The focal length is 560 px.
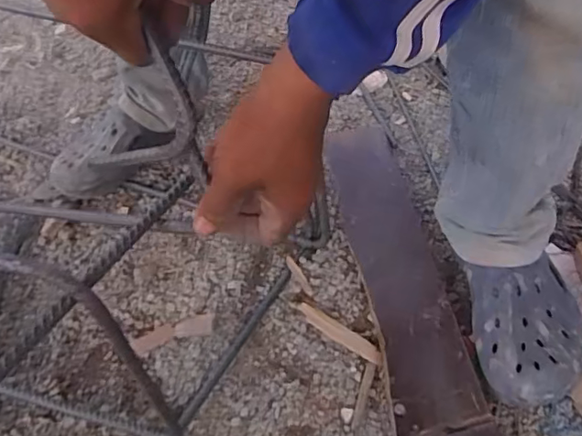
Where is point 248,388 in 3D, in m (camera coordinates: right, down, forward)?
(-0.040, 0.173, 0.608)

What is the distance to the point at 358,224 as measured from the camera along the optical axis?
28.02 inches

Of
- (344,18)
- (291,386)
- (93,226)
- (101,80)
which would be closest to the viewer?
(344,18)

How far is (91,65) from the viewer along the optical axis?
1.149 m

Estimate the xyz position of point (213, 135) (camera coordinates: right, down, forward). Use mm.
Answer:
(-125, -139, 943)

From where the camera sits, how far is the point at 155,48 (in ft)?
1.069

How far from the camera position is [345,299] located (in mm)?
663

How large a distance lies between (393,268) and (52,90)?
2.593 ft

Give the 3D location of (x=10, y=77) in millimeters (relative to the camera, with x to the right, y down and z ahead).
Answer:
(-548, -283, 1170)

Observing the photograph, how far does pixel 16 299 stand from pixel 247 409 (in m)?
0.333

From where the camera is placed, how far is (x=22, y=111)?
3.476ft

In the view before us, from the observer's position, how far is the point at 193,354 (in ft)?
2.116

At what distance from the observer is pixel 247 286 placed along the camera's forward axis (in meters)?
0.700

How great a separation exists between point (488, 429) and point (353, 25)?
39.5 centimetres

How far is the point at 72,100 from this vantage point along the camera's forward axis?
106.1 cm

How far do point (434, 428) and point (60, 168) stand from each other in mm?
604

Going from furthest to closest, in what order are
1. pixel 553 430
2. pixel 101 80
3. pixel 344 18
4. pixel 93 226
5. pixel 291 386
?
pixel 101 80, pixel 93 226, pixel 291 386, pixel 553 430, pixel 344 18

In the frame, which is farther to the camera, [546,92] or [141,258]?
[141,258]

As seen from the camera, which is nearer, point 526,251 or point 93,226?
point 526,251

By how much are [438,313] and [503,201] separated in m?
0.158

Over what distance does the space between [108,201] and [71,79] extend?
41.1 centimetres

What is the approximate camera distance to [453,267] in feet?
2.183

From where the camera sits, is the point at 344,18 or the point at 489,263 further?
the point at 489,263
